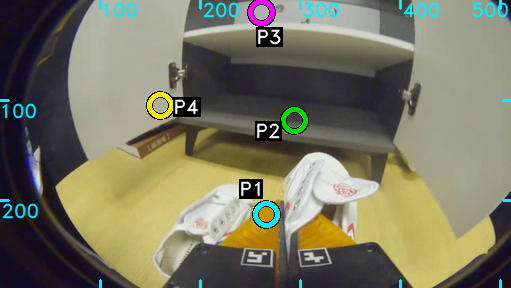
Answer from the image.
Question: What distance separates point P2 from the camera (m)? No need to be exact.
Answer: About 0.34 meters from the camera.

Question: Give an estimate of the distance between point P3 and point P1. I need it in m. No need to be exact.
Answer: It's about 0.65 meters.

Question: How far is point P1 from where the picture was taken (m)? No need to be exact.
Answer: The depth is 0.12 meters.

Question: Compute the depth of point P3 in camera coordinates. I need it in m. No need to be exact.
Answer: That's 0.44 meters.

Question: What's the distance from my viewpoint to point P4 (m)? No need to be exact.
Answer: The camera is 0.32 meters from point P4.

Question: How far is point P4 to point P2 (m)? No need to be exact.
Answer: Around 0.28 meters, point to point.

